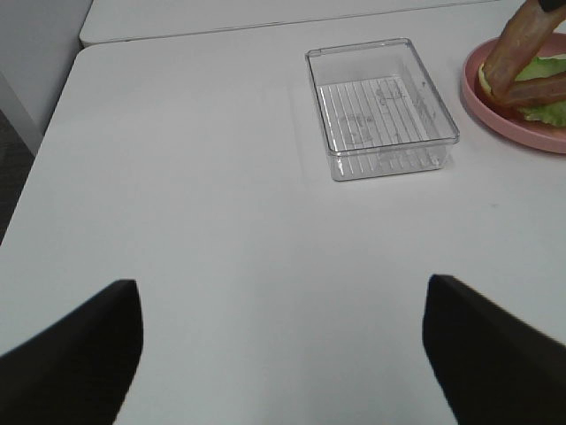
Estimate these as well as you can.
the spot at pixel (x=100, y=161) depth estimate	52.4 cm
farther target (the spot at pixel (x=29, y=44), the spot at pixel (x=471, y=297))	the spot at pixel (x=29, y=44)
range the spot at pixel (x=305, y=74) to the spot at pixel (x=228, y=164)	19.1 cm
